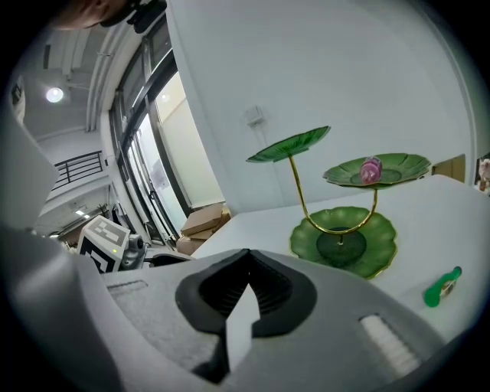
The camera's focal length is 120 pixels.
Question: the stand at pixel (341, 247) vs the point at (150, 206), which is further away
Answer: The point at (150, 206) is further away.

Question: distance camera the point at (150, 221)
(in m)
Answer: Around 2.217 m.

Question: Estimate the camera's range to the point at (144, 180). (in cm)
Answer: 171.0 cm from the camera.

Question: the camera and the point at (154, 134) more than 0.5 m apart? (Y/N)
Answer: Y.

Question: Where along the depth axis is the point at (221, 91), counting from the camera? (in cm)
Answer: Around 55.1 cm.

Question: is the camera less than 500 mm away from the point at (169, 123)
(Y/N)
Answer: N.

